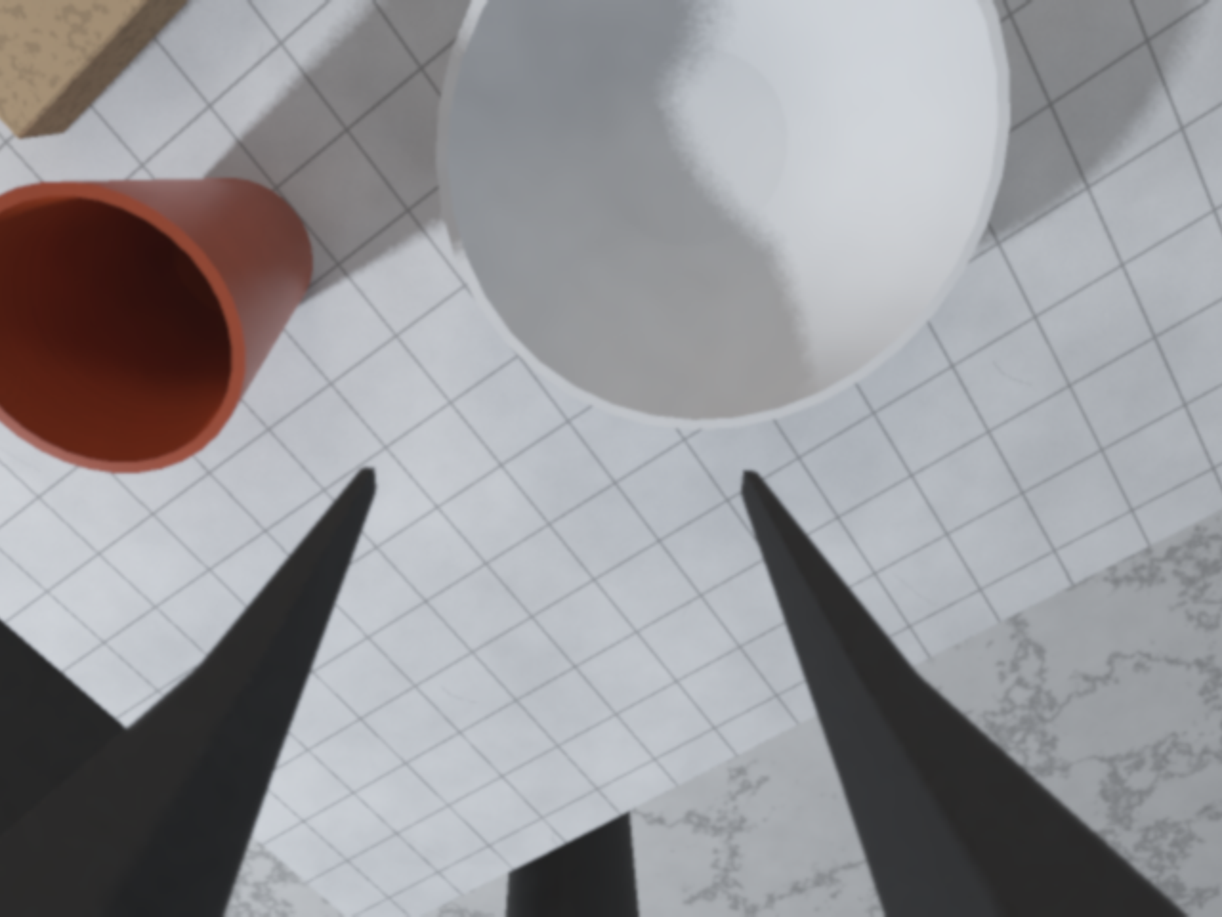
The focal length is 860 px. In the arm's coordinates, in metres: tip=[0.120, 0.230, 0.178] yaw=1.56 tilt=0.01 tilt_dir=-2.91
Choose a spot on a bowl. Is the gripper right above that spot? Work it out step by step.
Bowl: pixel (718, 190)
Spot straight below the gripper: (560, 297)
Error right in the picture ≈ 0.049 m
Error up in the picture ≈ 0.031 m
Picture right, in the arm's axes = (cos(yaw), sin(yaw)) = (cos(1.56), sin(1.56)) = (0.011, 1.000)
Picture up, in the arm's axes = (-sin(yaw), cos(yaw)) = (-1.000, 0.011)
Move = error right * picture right + error up * picture up = 0.049 * (0.011, 1.000) + 0.031 * (-1.000, 0.011) = (-0.030, 0.049) m
New position = tip + move = (0.120, 0.230) + (-0.030, 0.049) = (0.090, 0.279) m
Length of the move = sqrt((-0.030)^2 + 0.049^2) = 0.057 m
Lined up (within 0.02 m)? 0.057 >= 0.02, so no
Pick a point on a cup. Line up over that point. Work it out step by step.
Cup: pixel (121, 312)
Spot straight below the gripper: (560, 297)
Error right in the picture ≈ -0.129 m
Error up in the picture ≈ -0.001 m
Picture right, in the arm's axes = (cos(yaw), sin(yaw)) = (cos(1.56), sin(1.56)) = (0.011, 1.000)
Picture up, in the arm's axes = (-sin(yaw), cos(yaw)) = (-1.000, 0.011)
Move = error right * picture right + error up * picture up = -0.129 * (0.011, 1.000) + (-0.001) * (-1.000, 0.011) = (0.000, -0.129) m
New position = tip + move = (0.120, 0.230) + (0.000, -0.129) = (0.120, 0.101) m
Length of the move = sqrt(0.000^2 + (-0.129)^2) = 0.129 m
Lined up already (within 0.02 m)? 0.129 >= 0.02, so no
